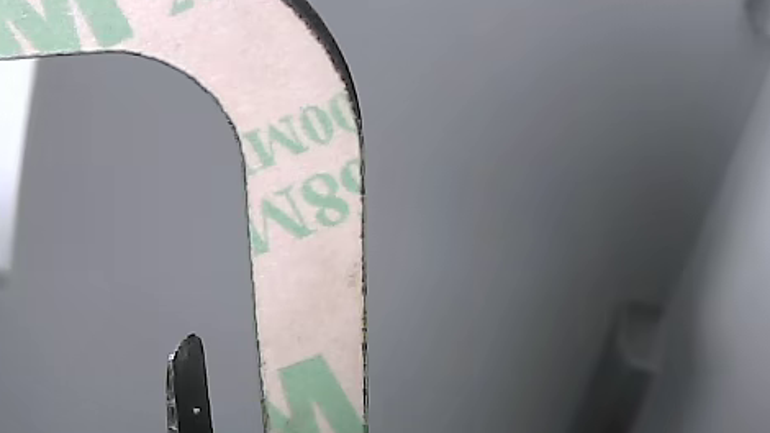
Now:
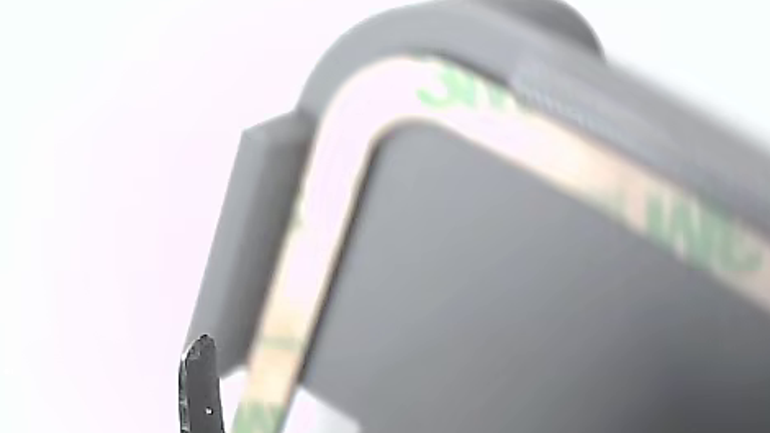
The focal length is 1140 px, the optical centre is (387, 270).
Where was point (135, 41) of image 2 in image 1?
out of view
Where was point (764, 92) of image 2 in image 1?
out of view
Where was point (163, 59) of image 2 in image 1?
out of view
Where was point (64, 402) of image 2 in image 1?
out of view
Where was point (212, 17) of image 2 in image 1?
out of view
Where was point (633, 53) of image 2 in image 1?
out of view
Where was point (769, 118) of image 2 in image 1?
out of view
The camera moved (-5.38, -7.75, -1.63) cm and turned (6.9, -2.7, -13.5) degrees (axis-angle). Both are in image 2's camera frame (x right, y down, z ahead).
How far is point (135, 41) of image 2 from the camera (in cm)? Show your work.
In image 1: out of view, so can't triangulate
Depth by eye ≈ 30.4 cm
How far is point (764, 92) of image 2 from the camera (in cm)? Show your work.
In image 1: out of view, so can't triangulate
Depth by eye ≈ 24.1 cm
